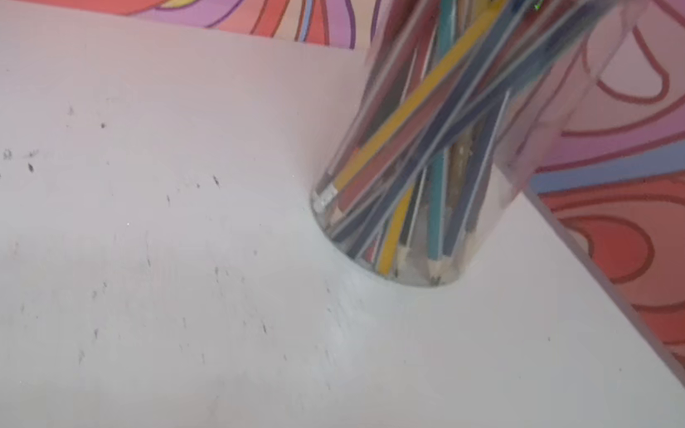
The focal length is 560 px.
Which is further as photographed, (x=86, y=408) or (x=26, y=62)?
(x=26, y=62)

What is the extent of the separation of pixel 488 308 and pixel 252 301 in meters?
0.121

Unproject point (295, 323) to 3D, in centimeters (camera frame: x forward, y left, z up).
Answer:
(24.5, 2.2, -4.3)

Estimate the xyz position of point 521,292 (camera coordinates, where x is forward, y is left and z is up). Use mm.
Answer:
(326, -84, -36)

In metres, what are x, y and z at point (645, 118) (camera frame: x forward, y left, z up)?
(0.409, -0.175, 0.057)

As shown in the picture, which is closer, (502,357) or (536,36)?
(536,36)

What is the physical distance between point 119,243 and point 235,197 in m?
0.072

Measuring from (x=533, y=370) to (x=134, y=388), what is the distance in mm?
178

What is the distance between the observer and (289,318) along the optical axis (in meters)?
0.247

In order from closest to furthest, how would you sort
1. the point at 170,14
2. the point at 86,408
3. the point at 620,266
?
the point at 86,408
the point at 620,266
the point at 170,14

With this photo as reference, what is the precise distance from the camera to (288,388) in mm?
221

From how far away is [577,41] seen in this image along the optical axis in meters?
0.230

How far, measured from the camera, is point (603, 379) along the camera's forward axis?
29.7 cm

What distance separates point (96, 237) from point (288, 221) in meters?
0.100

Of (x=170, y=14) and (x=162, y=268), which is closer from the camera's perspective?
(x=162, y=268)

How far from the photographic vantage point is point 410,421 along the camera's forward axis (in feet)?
0.772

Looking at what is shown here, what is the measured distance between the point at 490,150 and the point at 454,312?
77 mm

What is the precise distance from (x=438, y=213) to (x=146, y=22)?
265mm

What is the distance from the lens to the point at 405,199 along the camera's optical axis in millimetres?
269

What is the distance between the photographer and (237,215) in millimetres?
281

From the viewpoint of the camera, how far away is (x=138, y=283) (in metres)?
0.224

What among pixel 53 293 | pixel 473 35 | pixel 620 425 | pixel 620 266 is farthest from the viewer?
pixel 620 266

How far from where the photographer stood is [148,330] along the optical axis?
8.30 inches
